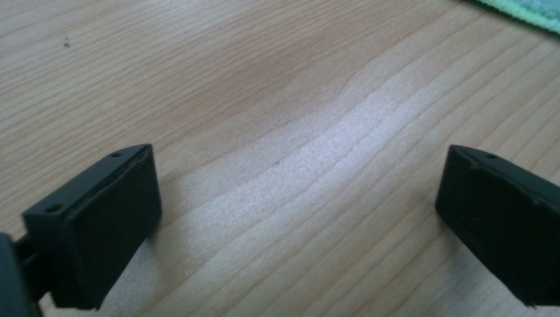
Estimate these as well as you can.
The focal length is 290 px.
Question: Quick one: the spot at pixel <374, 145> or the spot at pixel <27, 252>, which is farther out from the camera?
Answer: The spot at pixel <374, 145>.

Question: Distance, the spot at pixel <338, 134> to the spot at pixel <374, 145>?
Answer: 1.4cm.

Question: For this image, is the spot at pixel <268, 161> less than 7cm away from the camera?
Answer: No.

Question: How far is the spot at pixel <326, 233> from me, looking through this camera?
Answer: 9.4cm.

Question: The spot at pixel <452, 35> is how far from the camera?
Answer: 12.8cm.

